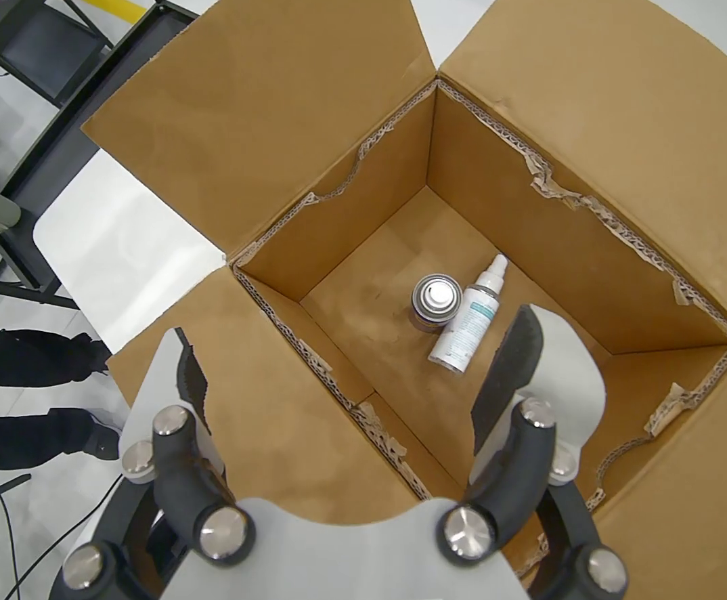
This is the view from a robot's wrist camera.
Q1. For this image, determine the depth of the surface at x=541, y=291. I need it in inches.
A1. roughly 14.8 inches

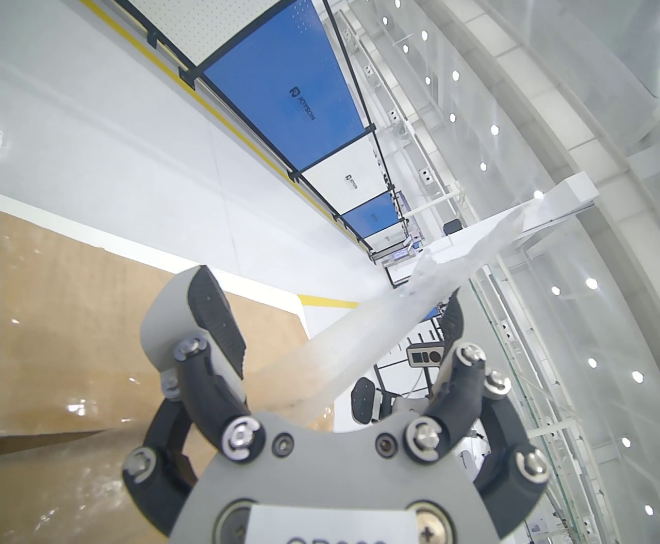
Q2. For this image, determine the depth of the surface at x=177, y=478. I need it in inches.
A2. roughly 2.6 inches

